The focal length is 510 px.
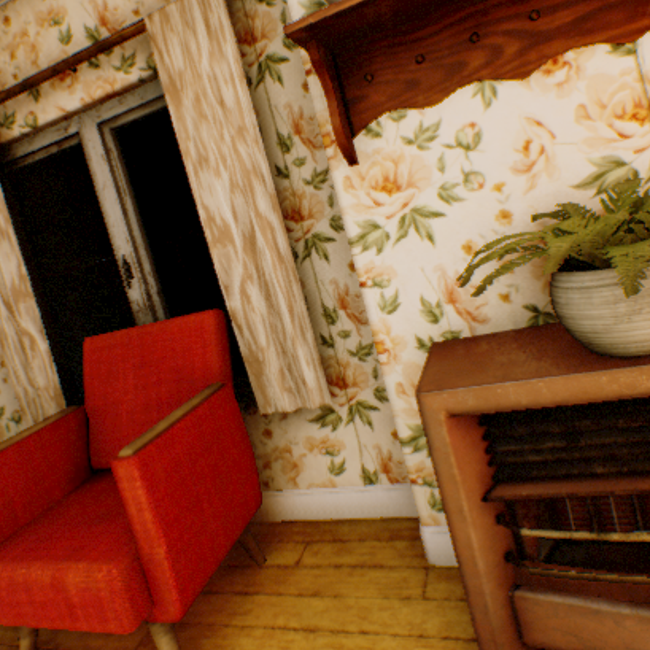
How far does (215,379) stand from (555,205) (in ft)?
5.01

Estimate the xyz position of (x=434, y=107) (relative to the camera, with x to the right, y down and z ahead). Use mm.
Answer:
(369, -747, 1711)

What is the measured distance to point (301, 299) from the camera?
7.46 feet

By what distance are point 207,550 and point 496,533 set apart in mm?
1007

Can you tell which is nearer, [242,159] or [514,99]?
[514,99]

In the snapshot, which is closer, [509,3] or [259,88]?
[509,3]

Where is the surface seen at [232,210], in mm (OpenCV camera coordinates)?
(-420, -521, 2231)

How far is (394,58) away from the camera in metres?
1.69

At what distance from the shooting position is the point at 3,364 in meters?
3.07

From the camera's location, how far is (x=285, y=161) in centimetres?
224

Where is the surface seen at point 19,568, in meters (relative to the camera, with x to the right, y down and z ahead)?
(-1.08, 0.85, 1.79)

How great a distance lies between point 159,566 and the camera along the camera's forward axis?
1698mm

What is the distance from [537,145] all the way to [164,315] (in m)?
2.01

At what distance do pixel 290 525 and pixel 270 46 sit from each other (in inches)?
90.3

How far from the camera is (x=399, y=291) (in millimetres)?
1912

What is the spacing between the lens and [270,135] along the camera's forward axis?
2229 millimetres

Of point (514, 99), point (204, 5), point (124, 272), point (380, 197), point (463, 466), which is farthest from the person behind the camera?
point (124, 272)

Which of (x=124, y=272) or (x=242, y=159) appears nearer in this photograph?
(x=242, y=159)

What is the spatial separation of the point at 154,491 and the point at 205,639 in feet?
2.50

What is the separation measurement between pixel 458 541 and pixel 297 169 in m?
1.57

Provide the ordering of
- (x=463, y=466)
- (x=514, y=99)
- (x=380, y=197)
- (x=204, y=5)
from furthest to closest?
(x=204, y=5) → (x=380, y=197) → (x=514, y=99) → (x=463, y=466)

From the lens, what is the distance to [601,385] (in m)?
1.31

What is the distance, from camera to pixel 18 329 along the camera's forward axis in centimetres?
282
